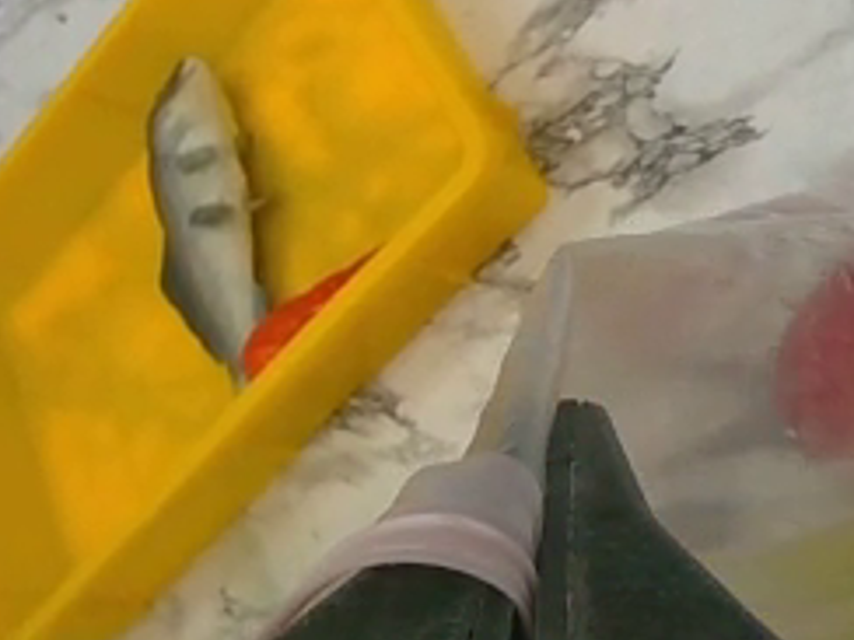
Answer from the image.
The object referred to as the fish at (201,194) is roughly 6.1 inches long.
Weighing the tomato at (295,316) against the yellow tray at (92,449) for camera distance, the nearer is the tomato.
The picture puts the fish at (201,194) at a depth of 26.0 inches.
